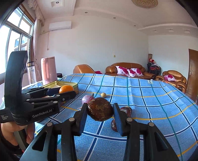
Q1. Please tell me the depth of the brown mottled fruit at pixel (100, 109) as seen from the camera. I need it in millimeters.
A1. It's roughly 105 millimeters from the lens.

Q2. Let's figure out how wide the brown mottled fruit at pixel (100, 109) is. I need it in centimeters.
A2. Maybe 4 centimeters.

